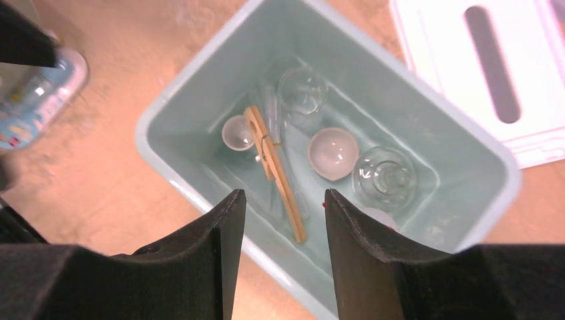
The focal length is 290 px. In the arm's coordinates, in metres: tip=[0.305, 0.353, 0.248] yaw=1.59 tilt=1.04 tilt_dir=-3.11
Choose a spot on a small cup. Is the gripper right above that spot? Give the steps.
Small cup: at (236, 133)
Where the gripper would land: (291, 202)
Gap right in the picture: about -0.068 m
Gap up in the picture: about 0.084 m
Picture right, in the arm's axes = (cos(yaw), sin(yaw)) = (cos(1.59), sin(1.59)) = (-0.019, 1.000)
Picture up, in the arm's axes = (-sin(yaw), cos(yaw)) = (-1.000, -0.019)
Move = gap right * picture right + gap up * picture up = -0.068 * (-0.019, 1.000) + 0.084 * (-1.000, -0.019) = (-0.083, -0.070) m
New position = tip + move = (0.305, 0.353) + (-0.083, -0.070) = (0.222, 0.283) m
Length of the move = sqrt((-0.083)^2 + (-0.070)^2) = 0.109 m
Lined up (within 0.02 m)? 0.109 >= 0.02, so no
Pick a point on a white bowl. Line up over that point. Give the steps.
White bowl: at (332, 148)
Where the gripper would land: (291, 202)
Gap right in the picture: about 0.053 m
Gap up in the picture: about 0.069 m
Picture right, in the arm's axes = (cos(yaw), sin(yaw)) = (cos(1.59), sin(1.59)) = (-0.019, 1.000)
Picture up, in the arm's axes = (-sin(yaw), cos(yaw)) = (-1.000, -0.019)
Move = gap right * picture right + gap up * picture up = 0.053 * (-0.019, 1.000) + 0.069 * (-1.000, -0.019) = (-0.070, 0.052) m
New position = tip + move = (0.305, 0.353) + (-0.070, 0.052) = (0.235, 0.405) m
Length of the move = sqrt((-0.070)^2 + 0.052^2) = 0.087 m
Lined up to begin with (within 0.02 m)? 0.087 >= 0.02, so no
